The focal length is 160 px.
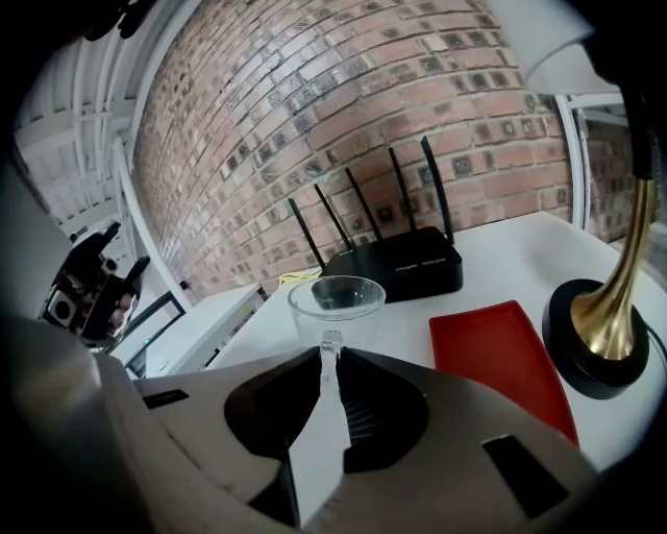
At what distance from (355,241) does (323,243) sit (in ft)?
0.343

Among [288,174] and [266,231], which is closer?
[288,174]

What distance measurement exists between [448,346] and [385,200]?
1.128ft

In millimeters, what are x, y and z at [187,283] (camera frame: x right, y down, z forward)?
(-1431, 147, 1208)

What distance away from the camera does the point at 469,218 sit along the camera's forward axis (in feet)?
1.020

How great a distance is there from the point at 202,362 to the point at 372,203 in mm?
755

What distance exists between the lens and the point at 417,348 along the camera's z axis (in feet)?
0.516

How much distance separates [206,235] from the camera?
2.285ft

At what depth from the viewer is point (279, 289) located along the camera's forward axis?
509 millimetres

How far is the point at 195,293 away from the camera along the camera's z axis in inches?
48.75

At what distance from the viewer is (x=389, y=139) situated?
0.291 metres

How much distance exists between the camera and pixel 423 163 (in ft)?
0.962

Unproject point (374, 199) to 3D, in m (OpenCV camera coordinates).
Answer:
(0.105, -0.174, 0.376)

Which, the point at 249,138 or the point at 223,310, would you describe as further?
the point at 223,310

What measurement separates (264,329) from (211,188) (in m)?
0.638

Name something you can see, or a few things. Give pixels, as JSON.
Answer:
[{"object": "cup", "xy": [337, 301]}]

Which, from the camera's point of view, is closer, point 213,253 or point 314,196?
point 314,196

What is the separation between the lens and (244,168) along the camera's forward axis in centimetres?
44.3
